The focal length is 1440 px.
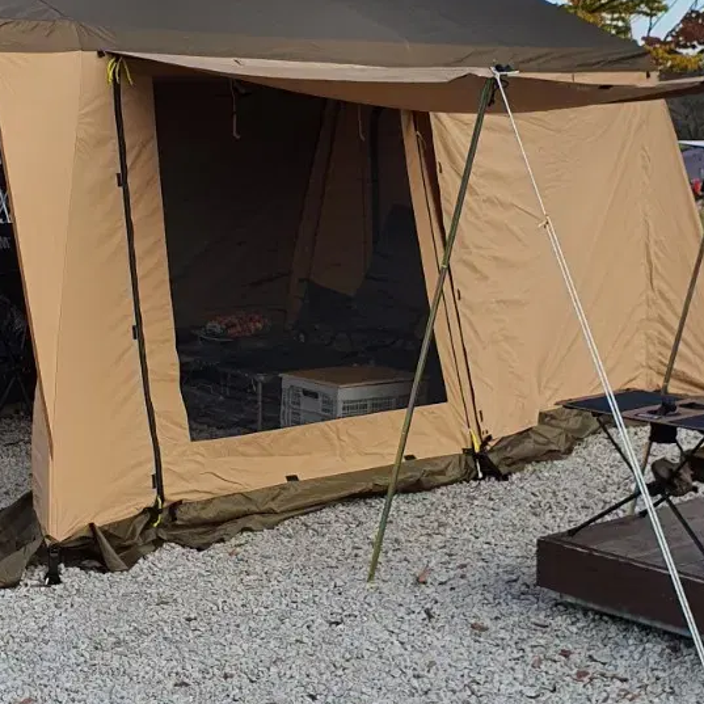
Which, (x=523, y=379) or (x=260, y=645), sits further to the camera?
(x=523, y=379)

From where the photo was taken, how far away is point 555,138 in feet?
21.7

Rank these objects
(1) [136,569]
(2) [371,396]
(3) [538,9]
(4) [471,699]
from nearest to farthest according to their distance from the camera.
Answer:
1. (4) [471,699]
2. (1) [136,569]
3. (2) [371,396]
4. (3) [538,9]

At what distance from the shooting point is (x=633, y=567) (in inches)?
165

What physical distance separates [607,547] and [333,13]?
2707 millimetres

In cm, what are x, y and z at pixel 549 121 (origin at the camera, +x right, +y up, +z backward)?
(91, 106, -662)

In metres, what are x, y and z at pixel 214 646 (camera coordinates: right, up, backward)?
(-0.40, -0.84, -4.17)

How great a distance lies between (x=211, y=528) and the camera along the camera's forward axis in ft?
17.0

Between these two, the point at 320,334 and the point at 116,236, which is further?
the point at 320,334

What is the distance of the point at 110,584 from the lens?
15.4 feet

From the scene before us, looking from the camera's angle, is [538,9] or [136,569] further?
[538,9]

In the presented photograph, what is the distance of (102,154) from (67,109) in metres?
0.22

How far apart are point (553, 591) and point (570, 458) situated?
1.99 m

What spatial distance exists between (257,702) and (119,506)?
136 cm

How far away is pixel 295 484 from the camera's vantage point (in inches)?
215

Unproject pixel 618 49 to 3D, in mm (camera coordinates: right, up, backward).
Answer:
(1254, 1432, -6789)

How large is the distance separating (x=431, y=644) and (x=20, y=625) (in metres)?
1.22

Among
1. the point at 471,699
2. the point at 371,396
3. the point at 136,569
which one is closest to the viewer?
the point at 471,699

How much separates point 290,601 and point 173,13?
2.25m

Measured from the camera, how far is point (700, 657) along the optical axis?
145 inches

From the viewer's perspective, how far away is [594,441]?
6805 millimetres

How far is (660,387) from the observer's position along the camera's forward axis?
23.5 ft

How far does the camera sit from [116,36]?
4.92m
